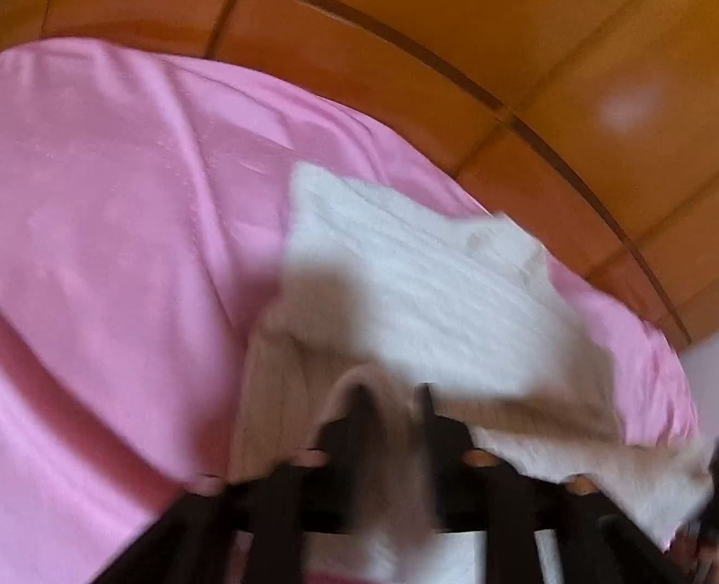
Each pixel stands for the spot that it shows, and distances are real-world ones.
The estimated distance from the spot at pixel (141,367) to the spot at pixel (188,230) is 10.0cm.
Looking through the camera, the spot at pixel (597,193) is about 45.6cm away.
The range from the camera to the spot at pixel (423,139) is 44.6cm.
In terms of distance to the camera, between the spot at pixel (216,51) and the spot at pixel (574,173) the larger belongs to the spot at pixel (574,173).
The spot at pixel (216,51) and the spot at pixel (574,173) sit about 57.3cm from each other.
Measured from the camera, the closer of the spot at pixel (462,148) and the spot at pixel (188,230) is the spot at pixel (188,230).
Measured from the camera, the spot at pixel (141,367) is 15.3cm away.
